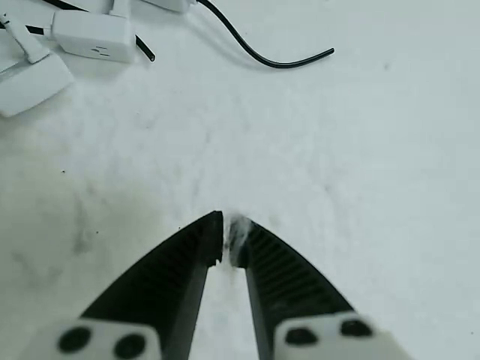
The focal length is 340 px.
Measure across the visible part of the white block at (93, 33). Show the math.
Physical span ≈ 3.2 cm
Edges: (90, 58), (97, 14)
Apparent span = sqrt((97 - 90)^2 + (58 - 14)^2) = 45 px
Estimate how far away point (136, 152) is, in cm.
23.1
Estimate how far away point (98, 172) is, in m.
0.223
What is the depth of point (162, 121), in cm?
24.1
